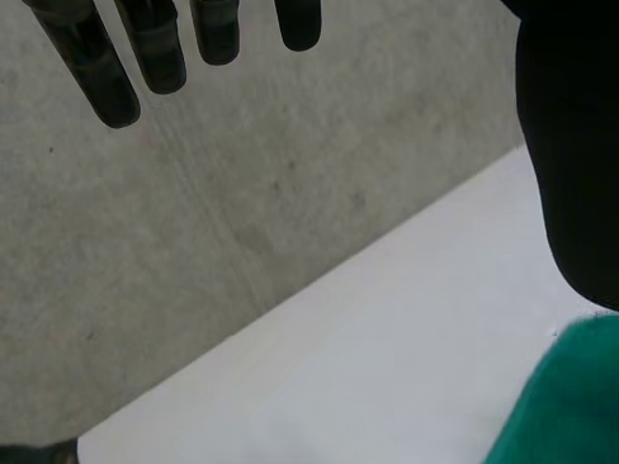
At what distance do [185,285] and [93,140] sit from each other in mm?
215

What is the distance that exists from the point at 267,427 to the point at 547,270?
0.296m

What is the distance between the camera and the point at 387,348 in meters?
0.466

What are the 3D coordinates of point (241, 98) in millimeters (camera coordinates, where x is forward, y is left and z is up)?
(689, 93, 184)

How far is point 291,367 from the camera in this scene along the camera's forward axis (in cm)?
51.9

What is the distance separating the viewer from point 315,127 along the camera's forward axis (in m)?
0.740

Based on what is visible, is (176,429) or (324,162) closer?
(176,429)

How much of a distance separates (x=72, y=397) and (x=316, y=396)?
1.110 feet

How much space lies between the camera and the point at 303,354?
534mm

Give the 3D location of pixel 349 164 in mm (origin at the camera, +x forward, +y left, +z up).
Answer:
(768, -62, 104)

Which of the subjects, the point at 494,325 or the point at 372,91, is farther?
the point at 372,91

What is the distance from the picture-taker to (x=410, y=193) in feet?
2.697

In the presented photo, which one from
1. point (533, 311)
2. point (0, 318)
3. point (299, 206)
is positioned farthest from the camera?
point (299, 206)

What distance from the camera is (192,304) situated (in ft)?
2.181

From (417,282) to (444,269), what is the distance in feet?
0.112

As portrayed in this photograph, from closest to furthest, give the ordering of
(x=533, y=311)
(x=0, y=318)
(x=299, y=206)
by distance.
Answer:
(x=533, y=311), (x=0, y=318), (x=299, y=206)

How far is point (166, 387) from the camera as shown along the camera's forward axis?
625 millimetres

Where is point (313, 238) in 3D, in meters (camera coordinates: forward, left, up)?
(0.744, -0.007, -0.011)

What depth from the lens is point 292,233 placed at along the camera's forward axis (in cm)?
72.8

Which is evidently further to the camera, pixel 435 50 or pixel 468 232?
pixel 435 50

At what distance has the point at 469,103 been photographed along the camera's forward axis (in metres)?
0.875

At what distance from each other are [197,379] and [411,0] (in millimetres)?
668

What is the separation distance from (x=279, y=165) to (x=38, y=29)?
334 mm
